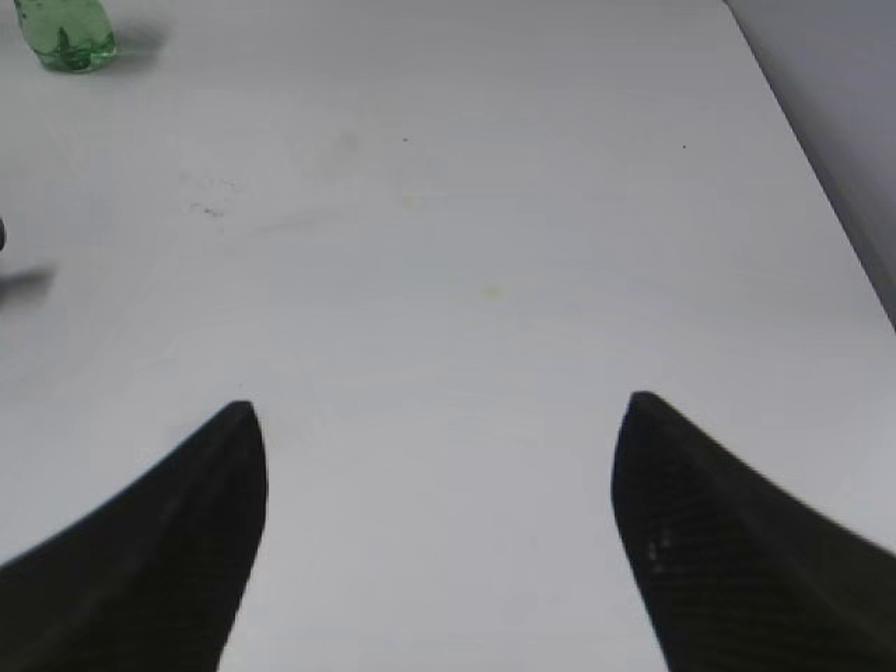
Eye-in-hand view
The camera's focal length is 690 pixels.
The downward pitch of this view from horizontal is 55 degrees.
